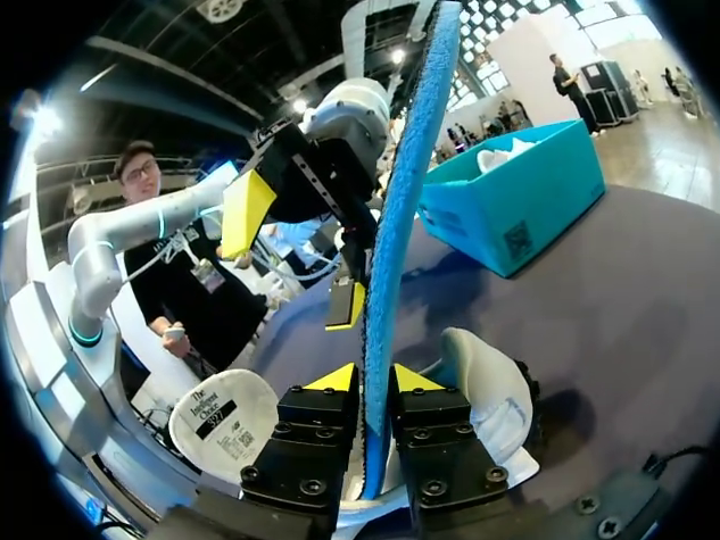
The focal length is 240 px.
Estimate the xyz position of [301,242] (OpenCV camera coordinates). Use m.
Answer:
(-0.763, -0.359, 3.074)

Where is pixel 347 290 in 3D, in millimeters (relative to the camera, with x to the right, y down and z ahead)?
(-11, 18, 209)

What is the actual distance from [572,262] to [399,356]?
0.26 meters

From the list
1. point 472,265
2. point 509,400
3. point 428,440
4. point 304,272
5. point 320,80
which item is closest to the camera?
point 428,440

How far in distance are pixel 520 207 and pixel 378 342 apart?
0.29m

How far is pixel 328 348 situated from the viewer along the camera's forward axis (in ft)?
1.42

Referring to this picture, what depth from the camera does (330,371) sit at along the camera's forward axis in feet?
1.19

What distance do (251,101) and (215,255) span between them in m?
6.07

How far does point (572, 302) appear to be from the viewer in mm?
176

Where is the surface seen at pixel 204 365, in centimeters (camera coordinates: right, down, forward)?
(-192.1, 113.4, 229.9)

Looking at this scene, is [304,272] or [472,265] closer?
[472,265]

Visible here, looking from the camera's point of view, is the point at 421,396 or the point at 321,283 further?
the point at 321,283

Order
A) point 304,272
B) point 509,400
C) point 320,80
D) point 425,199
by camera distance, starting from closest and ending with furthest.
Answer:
point 509,400, point 425,199, point 304,272, point 320,80

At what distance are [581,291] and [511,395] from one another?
0.19 m

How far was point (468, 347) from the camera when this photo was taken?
0.10 m

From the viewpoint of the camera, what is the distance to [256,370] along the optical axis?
54.8 centimetres

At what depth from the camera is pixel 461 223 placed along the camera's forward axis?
33.6 cm

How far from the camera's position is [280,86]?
461.4cm

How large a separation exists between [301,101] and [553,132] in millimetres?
7218

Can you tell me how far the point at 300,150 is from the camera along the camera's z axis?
0.584 feet

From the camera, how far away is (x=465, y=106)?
5522mm

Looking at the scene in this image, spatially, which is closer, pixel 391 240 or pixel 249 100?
pixel 391 240

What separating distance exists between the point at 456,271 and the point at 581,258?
21.4 centimetres
